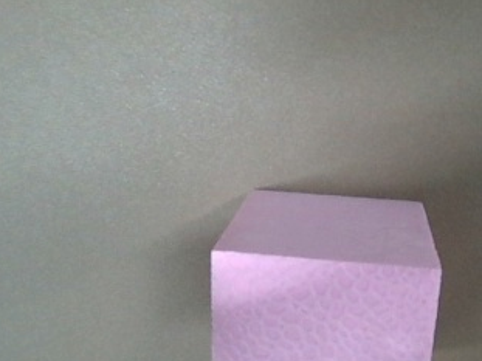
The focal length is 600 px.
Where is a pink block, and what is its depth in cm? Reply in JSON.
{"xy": [324, 279], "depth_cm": 15.1}
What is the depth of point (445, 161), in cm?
20.4
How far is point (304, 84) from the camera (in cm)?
19.9
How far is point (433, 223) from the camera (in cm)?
21.0
